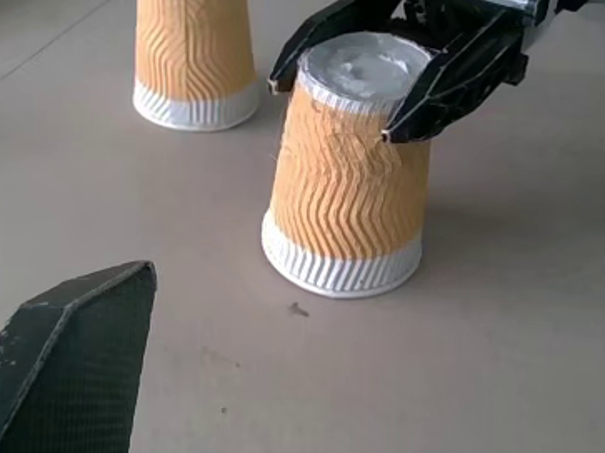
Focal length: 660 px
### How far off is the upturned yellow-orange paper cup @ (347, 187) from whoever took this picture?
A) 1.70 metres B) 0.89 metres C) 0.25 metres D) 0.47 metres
C) 0.25 metres

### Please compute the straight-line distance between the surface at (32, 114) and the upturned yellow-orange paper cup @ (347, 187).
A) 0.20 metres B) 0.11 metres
A) 0.20 metres

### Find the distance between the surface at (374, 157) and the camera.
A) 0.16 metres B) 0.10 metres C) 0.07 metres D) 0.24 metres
D) 0.24 metres

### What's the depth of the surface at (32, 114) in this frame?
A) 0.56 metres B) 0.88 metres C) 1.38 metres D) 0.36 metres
D) 0.36 metres

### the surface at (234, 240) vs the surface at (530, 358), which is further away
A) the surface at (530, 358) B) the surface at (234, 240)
B) the surface at (234, 240)

